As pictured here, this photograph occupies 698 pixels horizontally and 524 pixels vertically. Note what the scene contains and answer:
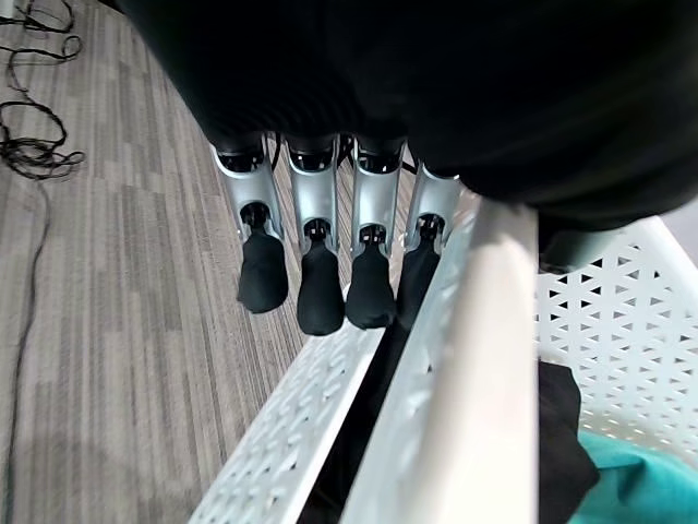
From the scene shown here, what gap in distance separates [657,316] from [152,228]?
95.2 cm

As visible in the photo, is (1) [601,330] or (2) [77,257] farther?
(2) [77,257]

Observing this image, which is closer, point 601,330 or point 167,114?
point 601,330

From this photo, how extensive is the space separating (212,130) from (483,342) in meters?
0.075

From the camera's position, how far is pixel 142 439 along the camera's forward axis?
59.5 cm

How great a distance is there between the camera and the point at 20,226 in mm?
673

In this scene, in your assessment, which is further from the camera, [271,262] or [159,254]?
[159,254]

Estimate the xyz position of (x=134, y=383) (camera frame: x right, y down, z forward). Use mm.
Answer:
(-412, 191, 637)

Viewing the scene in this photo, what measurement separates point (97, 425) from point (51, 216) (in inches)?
18.01

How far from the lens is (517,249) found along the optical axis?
0.241 feet

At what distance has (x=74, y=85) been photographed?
36.81 inches

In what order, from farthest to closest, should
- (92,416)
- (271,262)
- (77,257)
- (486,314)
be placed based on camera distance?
(77,257) > (92,416) > (271,262) > (486,314)

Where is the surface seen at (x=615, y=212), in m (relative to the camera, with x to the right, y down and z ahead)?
(0.055, -0.015, 0.073)

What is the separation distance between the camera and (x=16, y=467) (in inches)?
19.11

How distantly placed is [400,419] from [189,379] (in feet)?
2.433

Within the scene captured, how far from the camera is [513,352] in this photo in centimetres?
6.3

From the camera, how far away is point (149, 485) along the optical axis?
56.5 cm

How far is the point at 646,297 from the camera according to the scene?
161mm

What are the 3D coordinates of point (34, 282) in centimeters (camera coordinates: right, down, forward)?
(-59.9, 0.2, 63.4)

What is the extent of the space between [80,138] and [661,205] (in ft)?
3.772

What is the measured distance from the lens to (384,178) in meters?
0.088

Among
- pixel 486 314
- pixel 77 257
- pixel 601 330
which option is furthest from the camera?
pixel 77 257

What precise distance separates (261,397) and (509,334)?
0.787 meters
